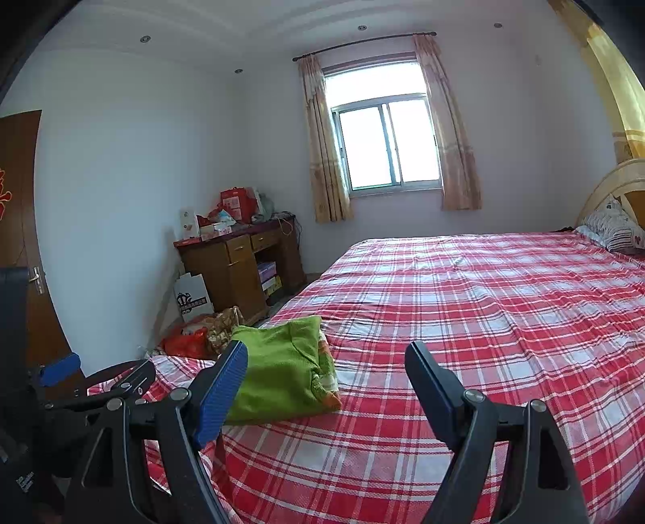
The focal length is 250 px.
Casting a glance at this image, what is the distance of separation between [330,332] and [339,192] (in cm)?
186.9

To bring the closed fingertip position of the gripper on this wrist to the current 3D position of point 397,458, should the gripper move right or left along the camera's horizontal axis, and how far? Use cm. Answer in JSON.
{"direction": "right", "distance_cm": 8.7}

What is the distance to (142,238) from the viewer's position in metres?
1.427

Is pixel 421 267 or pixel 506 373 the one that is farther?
pixel 421 267

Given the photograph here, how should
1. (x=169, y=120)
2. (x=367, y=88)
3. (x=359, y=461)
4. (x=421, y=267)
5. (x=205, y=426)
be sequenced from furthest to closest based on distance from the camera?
(x=367, y=88), (x=169, y=120), (x=421, y=267), (x=359, y=461), (x=205, y=426)

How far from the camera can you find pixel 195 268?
1.741m

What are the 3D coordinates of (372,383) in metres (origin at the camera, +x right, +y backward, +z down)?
(0.079, -0.370, 0.171)

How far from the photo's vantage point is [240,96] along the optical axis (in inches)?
87.29

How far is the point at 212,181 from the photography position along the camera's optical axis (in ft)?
6.738

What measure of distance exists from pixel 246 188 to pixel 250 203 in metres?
0.149

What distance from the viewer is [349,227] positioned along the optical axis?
233.2cm

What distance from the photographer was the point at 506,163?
5.123ft

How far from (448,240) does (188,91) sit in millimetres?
2536

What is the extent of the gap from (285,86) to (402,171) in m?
1.559

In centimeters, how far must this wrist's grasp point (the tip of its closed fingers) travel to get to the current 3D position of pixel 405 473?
22.5

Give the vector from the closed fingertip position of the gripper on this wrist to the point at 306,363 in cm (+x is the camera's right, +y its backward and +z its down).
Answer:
(-2.9, -24.3, 9.9)

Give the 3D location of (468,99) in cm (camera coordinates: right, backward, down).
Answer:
(128.7, -148.6, -158.4)

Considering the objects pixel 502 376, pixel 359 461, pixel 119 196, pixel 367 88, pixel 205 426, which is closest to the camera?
pixel 205 426

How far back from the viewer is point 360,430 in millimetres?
284

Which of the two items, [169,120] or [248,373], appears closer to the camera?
[248,373]

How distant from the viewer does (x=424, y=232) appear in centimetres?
210.0

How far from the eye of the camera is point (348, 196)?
218.9cm

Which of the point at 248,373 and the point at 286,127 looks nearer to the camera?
the point at 248,373

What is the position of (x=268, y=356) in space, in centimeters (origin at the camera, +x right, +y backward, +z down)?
(-9.4, -39.9, 13.4)

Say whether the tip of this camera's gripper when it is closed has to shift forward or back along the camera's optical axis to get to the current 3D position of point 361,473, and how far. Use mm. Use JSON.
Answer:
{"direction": "forward", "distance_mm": 94}

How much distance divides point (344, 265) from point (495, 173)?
5.698 feet

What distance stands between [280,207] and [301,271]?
2.305ft
